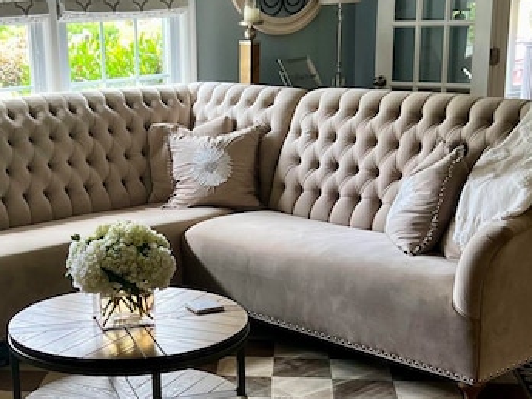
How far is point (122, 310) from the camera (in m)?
3.109
